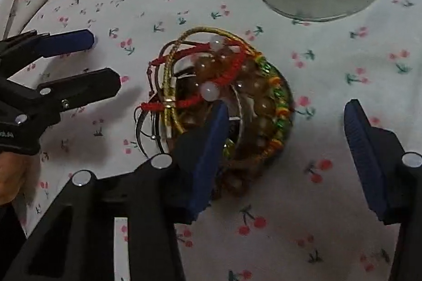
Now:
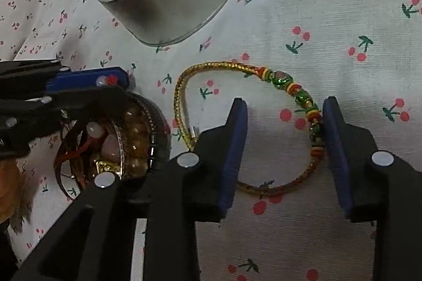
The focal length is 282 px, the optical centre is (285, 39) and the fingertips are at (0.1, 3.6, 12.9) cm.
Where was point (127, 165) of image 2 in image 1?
[250, 126]
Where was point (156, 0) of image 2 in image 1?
out of view
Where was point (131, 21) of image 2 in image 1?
out of view
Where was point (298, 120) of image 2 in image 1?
out of view
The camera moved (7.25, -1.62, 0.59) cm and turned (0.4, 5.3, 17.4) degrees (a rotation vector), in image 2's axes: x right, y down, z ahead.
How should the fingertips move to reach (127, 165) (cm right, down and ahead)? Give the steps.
Same point in image 1: (250, 126)
Lens distortion: too large to triangulate
Estimated depth: about 12.6 cm
Right of the camera: about -8.7 cm
Down from the camera: about 6.9 cm
From the fingertips = (right, down, depth) - fingertips = (-8.7, 6.9, 12.6) - (0.1, 3.6, 12.9) = (-8.8, 3.3, -0.3) cm
Between the fingers? no
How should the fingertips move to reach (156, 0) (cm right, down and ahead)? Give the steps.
Same point in image 1: out of view, so can't triangulate
Estimated depth: about 15.4 cm
Right of the camera: about -7.7 cm
Down from the camera: about -2.3 cm
From the fingertips = (right, down, depth) - fingertips = (-7.7, -2.3, 15.4) - (0.1, 3.6, 12.9) = (-7.8, -5.9, 2.5) cm
Between the fingers? no
